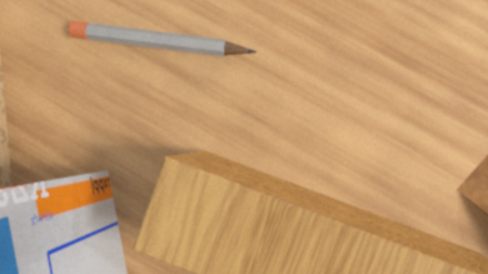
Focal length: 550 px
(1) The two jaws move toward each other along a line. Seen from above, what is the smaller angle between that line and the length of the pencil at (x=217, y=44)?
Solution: Roughly 5 deg
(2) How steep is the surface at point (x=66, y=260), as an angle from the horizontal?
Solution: Roughly 90 deg
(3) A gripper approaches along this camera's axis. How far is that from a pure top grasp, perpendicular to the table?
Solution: Roughly 8 deg
